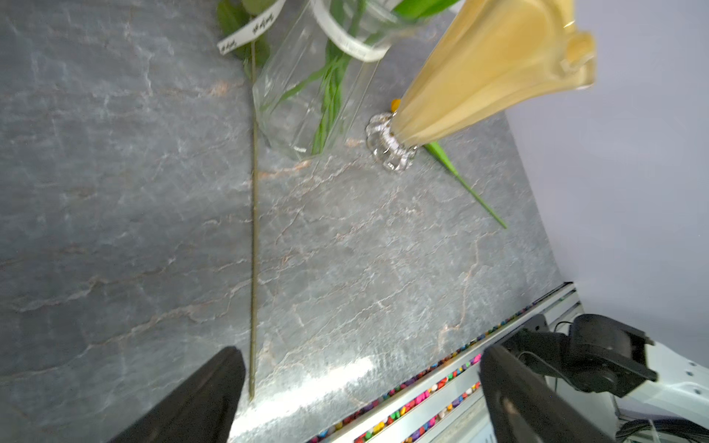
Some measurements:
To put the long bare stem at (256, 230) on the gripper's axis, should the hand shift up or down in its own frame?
The gripper should go down.

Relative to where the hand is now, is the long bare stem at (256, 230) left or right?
Confirmed: left.

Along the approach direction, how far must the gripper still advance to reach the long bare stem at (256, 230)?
About 156 millimeters.

